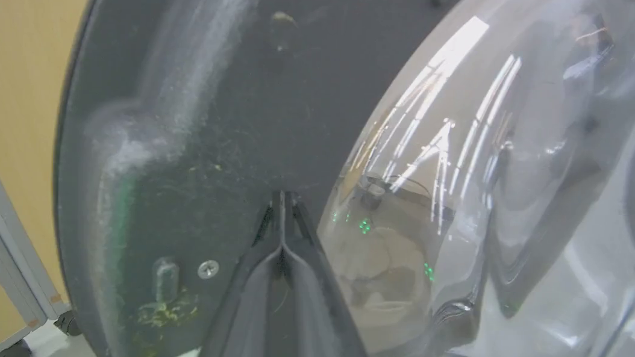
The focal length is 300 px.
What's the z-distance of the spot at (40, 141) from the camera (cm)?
Estimated at 49.2 cm.
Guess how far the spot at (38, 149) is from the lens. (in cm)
49.4 cm, roughly.
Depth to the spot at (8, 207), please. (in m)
0.484 m.
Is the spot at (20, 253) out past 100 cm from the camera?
no
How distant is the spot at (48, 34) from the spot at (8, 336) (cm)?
Somewhere around 63.3 cm.
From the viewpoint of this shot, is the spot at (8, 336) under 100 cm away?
yes
